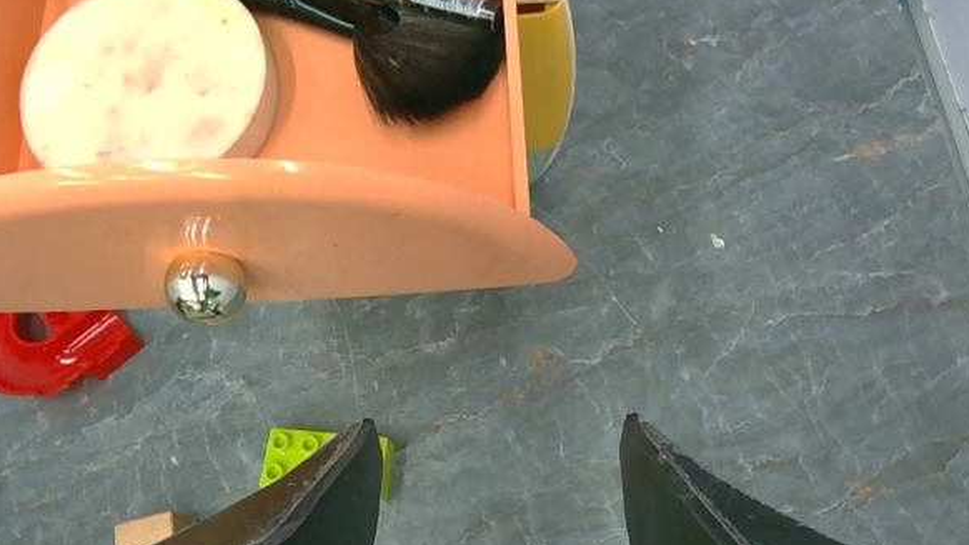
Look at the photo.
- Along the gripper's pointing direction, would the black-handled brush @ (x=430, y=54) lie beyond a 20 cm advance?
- No.
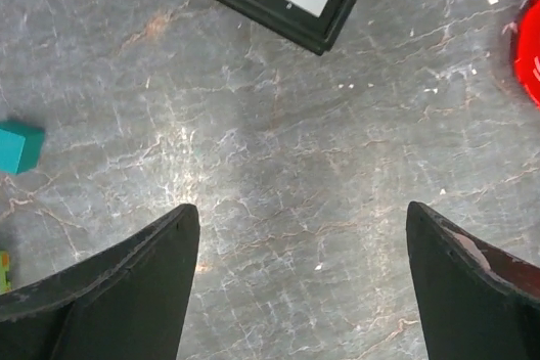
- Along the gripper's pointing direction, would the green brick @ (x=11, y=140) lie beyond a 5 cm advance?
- Yes.
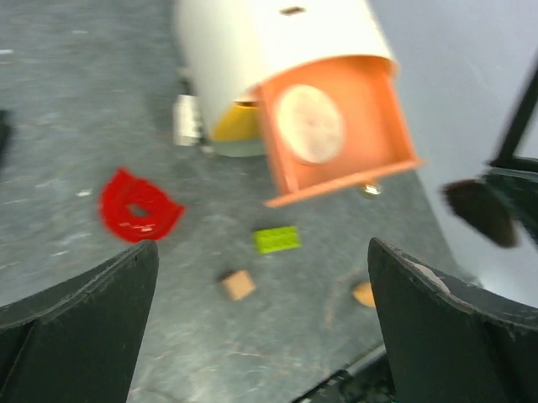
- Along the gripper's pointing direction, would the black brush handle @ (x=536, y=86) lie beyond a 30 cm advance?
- No.
